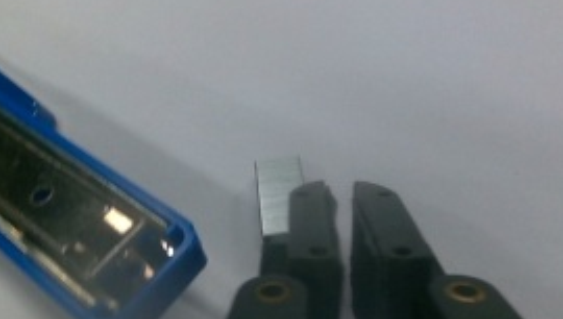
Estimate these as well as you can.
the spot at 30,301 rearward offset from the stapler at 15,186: 2.3 cm
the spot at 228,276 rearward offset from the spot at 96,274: 3.6 cm
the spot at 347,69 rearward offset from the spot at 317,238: 8.1 cm
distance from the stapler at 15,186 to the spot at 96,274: 2.9 cm
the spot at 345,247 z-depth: 9.9 cm
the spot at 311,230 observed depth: 7.9 cm
